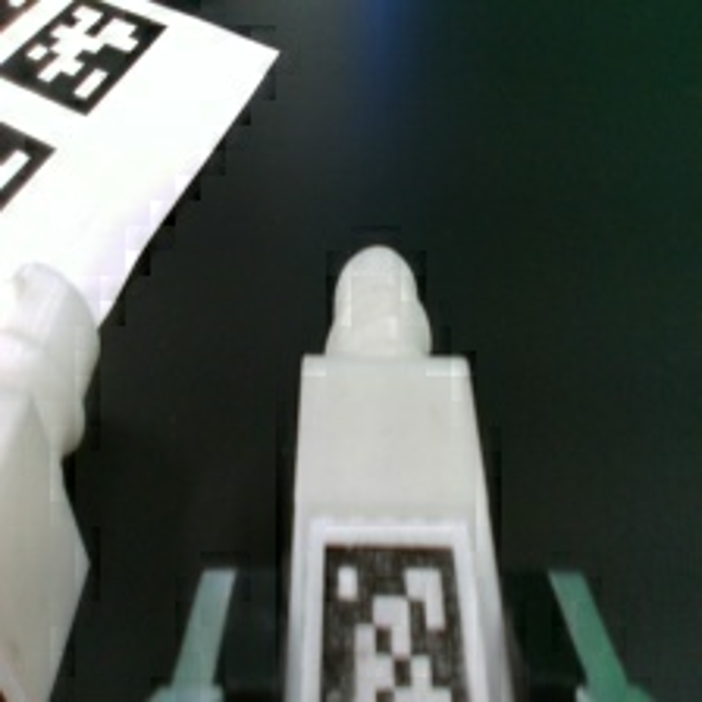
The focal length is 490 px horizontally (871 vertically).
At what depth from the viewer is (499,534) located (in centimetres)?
11.3

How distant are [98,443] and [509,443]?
0.10m

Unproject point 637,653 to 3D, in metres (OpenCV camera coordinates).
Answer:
(0.058, 0.036, 0.102)

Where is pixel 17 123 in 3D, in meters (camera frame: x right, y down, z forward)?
(-0.120, -0.044, 0.175)

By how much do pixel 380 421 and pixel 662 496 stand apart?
0.263ft

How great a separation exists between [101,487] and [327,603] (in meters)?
0.07

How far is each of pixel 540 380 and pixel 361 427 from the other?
0.07 metres

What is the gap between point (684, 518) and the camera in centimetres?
11.7

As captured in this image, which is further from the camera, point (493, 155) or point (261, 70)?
point (261, 70)

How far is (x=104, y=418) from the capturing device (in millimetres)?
122

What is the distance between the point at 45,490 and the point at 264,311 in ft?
0.21

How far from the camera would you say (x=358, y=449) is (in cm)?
7.9

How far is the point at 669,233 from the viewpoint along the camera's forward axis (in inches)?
6.45

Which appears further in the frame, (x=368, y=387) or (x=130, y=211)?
(x=130, y=211)

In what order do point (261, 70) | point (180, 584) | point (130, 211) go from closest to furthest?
point (180, 584) < point (130, 211) < point (261, 70)

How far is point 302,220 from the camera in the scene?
16.0 cm

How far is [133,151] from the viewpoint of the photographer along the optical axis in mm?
171

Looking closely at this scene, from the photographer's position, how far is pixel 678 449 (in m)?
0.12

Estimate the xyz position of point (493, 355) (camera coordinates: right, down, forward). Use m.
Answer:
(0.038, 0.002, 0.137)

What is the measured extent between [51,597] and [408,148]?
0.439ft

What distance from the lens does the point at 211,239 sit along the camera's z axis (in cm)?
15.4

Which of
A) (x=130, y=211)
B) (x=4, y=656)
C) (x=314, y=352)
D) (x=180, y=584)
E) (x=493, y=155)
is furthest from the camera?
(x=493, y=155)
